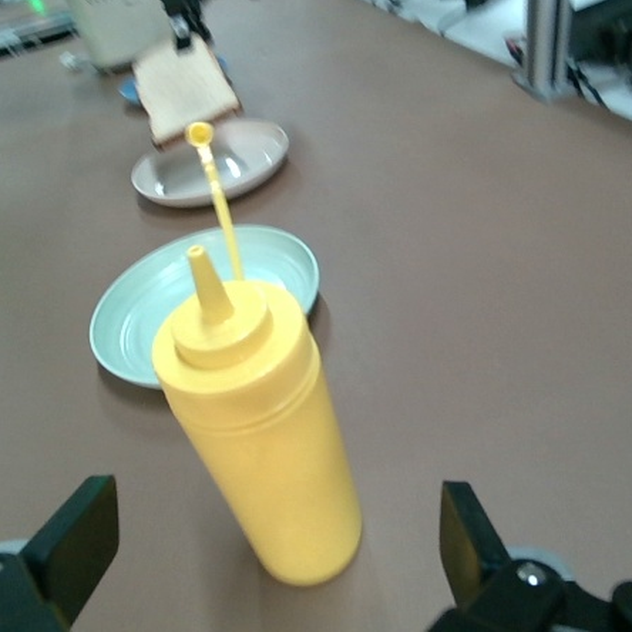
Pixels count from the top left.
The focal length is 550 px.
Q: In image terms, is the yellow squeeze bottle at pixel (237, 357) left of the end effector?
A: yes
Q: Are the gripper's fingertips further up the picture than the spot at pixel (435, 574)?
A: yes
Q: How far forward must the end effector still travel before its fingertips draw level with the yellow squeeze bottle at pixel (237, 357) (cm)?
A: 3.1
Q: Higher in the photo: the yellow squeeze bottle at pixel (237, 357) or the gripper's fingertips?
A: the yellow squeeze bottle at pixel (237, 357)
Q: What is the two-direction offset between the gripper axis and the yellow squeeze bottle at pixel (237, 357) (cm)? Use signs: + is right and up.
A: (-1.8, 3.4)
